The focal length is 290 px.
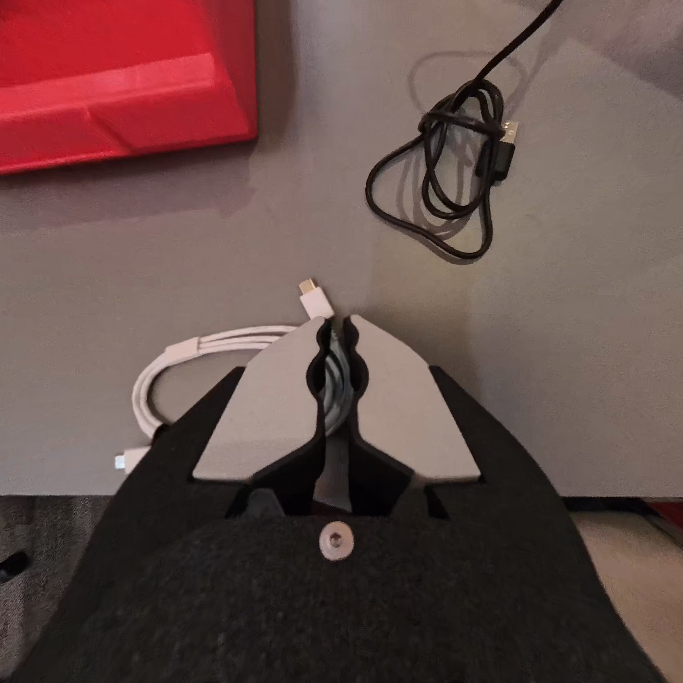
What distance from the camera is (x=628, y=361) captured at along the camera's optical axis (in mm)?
133

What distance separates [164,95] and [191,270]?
3.02 inches

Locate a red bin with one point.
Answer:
[111, 74]

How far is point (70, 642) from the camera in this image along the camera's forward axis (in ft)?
0.136

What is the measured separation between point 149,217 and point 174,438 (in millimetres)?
155

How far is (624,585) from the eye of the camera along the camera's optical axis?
150 mm

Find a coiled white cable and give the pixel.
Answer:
[142,385]

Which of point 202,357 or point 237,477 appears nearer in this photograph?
point 237,477

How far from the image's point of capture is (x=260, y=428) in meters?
0.073

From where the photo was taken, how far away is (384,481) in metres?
0.069

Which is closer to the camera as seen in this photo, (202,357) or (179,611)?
(179,611)

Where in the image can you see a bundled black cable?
(462, 166)

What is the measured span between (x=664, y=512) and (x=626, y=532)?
1.56 inches

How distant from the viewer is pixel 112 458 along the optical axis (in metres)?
0.158

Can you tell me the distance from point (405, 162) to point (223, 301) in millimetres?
124

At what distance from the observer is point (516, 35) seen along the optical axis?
15.2 centimetres

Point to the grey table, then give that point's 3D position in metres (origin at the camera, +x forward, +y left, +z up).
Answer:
(148, 258), at (0.166, 0.112, 0.048)

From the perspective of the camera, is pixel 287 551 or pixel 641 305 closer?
pixel 287 551

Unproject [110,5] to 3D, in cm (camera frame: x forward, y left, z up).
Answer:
(18.1, 14.5, 21.2)

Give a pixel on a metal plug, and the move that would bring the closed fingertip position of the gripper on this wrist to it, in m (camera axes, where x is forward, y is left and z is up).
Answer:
[511, 132], offset (0.001, -0.087, 0.095)

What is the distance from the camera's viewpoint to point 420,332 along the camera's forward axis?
0.146m

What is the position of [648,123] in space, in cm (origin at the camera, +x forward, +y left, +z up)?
(14.0, -15.0, 10.7)
